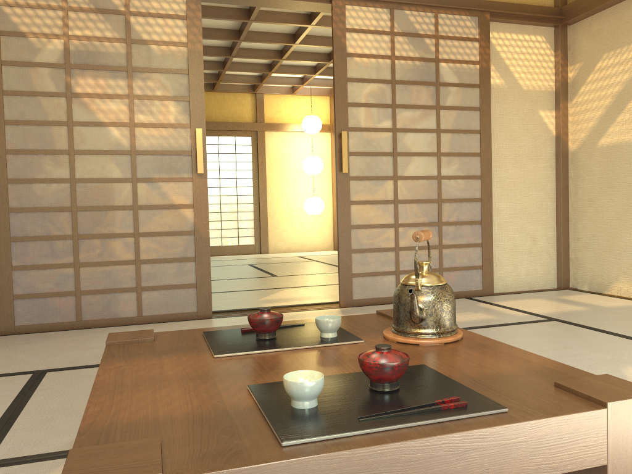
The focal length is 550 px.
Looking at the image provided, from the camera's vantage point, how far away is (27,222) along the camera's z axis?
3.42 metres

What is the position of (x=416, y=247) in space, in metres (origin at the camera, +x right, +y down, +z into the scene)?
(0.27, 0.03, 1.45)

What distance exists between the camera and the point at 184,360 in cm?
134

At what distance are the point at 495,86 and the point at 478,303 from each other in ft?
5.99

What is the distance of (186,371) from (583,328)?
2.62 meters

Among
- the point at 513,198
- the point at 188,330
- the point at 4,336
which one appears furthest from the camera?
the point at 513,198

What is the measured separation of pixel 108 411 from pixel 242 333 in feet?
2.05

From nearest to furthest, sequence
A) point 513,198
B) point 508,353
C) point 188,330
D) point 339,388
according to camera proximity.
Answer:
point 339,388
point 508,353
point 188,330
point 513,198

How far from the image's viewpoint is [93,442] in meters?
0.86

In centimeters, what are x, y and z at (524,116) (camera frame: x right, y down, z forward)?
(175, -101, 460)

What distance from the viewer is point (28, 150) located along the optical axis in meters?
3.41

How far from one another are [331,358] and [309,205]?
27.1 feet

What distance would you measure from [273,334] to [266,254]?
325 inches

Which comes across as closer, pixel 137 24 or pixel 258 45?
pixel 137 24

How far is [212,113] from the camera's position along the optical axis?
9.65 meters

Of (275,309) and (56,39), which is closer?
(56,39)

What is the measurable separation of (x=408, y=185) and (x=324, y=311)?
117 cm

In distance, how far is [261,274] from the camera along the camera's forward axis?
6.46m

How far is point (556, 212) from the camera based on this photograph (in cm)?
472

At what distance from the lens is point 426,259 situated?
426cm

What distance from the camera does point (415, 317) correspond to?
1412 millimetres

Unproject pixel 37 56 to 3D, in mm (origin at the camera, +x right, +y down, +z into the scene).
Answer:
(-1734, -1126, 3413)

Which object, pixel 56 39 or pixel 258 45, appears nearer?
pixel 56 39
